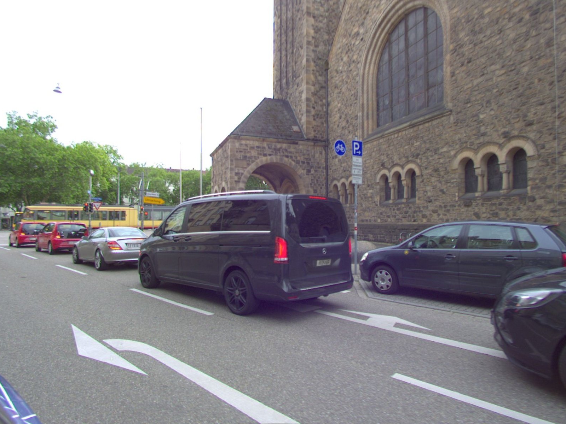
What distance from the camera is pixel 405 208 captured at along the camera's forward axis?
17644 mm

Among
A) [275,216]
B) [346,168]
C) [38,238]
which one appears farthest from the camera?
[346,168]

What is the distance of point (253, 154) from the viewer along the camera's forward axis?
23.4 metres

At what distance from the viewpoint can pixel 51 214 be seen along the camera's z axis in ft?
153

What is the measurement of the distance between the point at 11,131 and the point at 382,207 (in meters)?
77.4

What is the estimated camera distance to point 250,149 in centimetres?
2331

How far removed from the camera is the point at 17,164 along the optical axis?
58.8m

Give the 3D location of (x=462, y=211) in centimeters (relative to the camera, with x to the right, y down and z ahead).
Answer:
(733, -1, 1443)

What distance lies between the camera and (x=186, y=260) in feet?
21.2

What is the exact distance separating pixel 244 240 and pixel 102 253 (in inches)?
272

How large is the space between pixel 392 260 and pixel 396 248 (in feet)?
0.81

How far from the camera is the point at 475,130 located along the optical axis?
13.9m

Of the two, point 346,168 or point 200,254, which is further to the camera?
point 346,168

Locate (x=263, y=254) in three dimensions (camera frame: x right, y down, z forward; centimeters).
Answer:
(-28, 59, 498)

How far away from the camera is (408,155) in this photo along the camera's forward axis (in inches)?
691

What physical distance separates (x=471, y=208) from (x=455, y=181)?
4.46 ft

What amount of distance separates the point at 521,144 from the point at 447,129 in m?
3.46

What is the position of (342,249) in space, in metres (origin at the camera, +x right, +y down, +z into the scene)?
(0.96, 0.58, 5.66)

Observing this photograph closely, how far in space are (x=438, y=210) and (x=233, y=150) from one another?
13.0 metres

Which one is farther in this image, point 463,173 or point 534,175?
point 463,173

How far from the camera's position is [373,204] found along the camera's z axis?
65.5 feet

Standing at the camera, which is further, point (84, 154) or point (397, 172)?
point (84, 154)

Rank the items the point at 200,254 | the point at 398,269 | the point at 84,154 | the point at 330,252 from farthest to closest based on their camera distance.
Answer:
the point at 84,154, the point at 398,269, the point at 200,254, the point at 330,252
